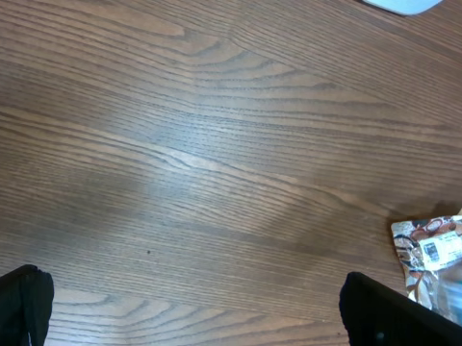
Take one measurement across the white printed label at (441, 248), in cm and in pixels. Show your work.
Physical size ≈ 3.9 cm
Opposite edges: (438, 236), (447, 265)
Apparent size = √((447 − 438)² + (265 − 236)²) = 30 px
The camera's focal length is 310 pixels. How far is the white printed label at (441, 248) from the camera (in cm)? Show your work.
Depth = focal length × physical size ÷ apparent size = 310 × 3.9 ÷ 30 = 40.3 cm
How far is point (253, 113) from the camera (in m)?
0.342
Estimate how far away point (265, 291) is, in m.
0.365
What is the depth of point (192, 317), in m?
0.347
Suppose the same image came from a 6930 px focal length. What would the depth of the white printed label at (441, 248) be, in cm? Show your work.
Depth = focal length × physical size ÷ apparent size = 6930 × 3.9 ÷ 30 = 900.9 cm
